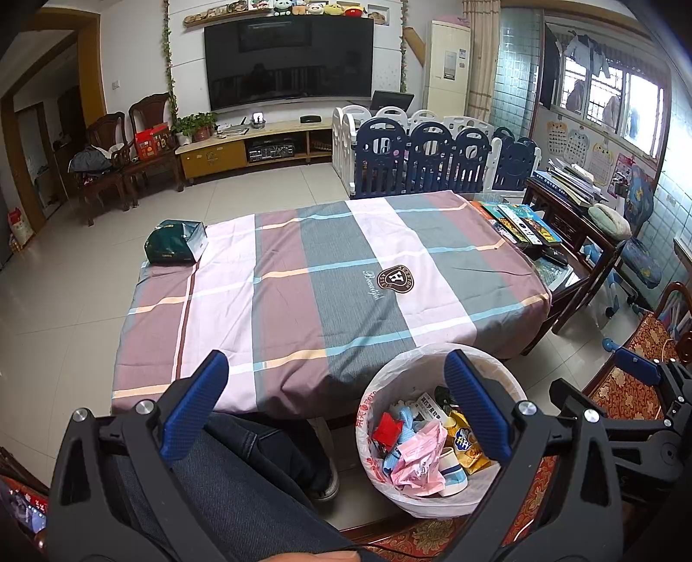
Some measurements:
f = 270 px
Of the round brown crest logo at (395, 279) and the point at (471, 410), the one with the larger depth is the round brown crest logo at (395, 279).
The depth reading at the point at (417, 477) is 0.30 m.
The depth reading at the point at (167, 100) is 1.85 m.
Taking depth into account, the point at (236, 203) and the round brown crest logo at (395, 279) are 1.70 m apart.
